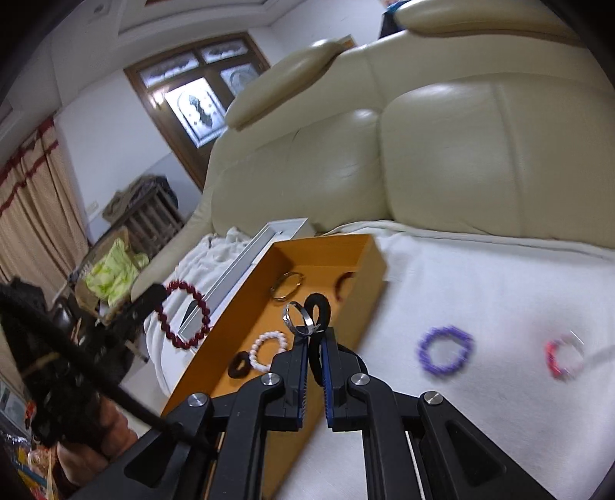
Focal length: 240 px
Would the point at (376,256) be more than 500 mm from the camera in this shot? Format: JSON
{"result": false}
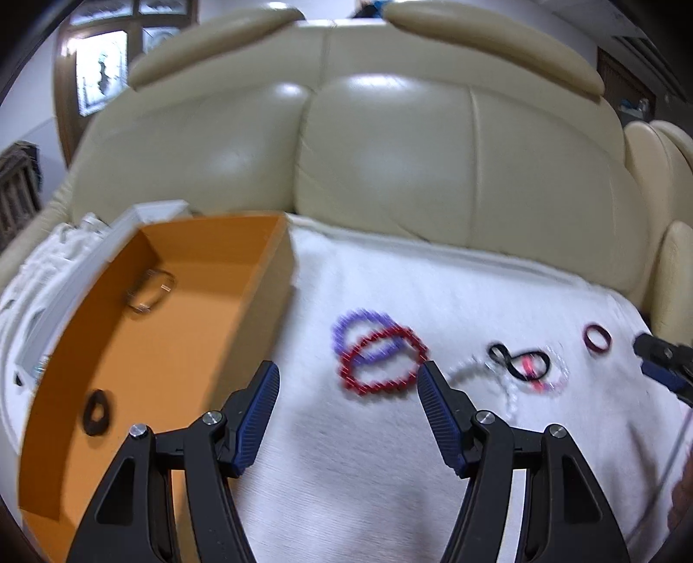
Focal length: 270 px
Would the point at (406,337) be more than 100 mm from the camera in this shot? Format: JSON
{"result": true}
